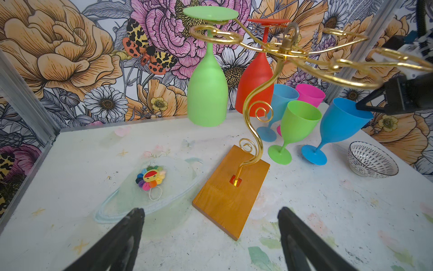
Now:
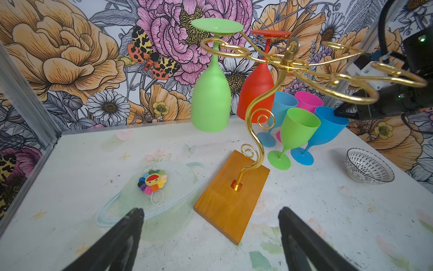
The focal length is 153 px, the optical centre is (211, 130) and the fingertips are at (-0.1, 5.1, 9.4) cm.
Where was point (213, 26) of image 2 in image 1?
[206, 14]
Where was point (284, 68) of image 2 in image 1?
[282, 57]
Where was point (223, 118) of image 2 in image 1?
[220, 112]
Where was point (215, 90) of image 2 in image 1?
[211, 83]
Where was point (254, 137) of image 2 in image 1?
[252, 131]
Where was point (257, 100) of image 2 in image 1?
[254, 92]
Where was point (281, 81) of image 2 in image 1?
[280, 72]
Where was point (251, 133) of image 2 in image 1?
[249, 126]
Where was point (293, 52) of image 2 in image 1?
[292, 39]
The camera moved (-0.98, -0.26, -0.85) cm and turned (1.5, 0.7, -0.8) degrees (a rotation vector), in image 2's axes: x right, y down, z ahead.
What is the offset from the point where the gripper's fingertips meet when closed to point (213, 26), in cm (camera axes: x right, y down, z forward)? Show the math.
In image 1: (206, 14)
Lens distortion: small
With the camera's turn undone = (206, 14) rotated by (-1.5, -0.7, 0.8) degrees = (206, 20)
Shift in x = 206 - 213 = -7 px, too small to triangulate
Estimated depth ~ 21.5 cm
Right of the camera ~ 0.3 cm
Down from the camera ~ -13.7 cm
From the fingertips = (right, down, depth) - fingertips = (0.3, -13.7, 21.5) - (-0.1, 5.1, 9.4) = (0.4, -18.8, 12.1) cm
Would the fingertips close on that exact spot? no
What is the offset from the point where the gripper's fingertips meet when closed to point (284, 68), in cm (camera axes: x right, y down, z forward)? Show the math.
In image 1: (282, 57)
Lens distortion: small
With the camera's turn undone = (282, 57) rotated by (-1.5, -0.7, 0.8) degrees = (280, 63)
Shift in y = 63 - 68 = -5 px, too small to triangulate
Estimated depth ~ 20.6 cm
Right of the camera ~ 10.0 cm
Down from the camera ~ -7.8 cm
From the fingertips = (right, down, depth) - fingertips = (10.0, -7.8, 20.6) - (-0.1, 5.1, 9.4) = (10.1, -12.9, 11.2) cm
Would the fingertips close on that exact spot? no
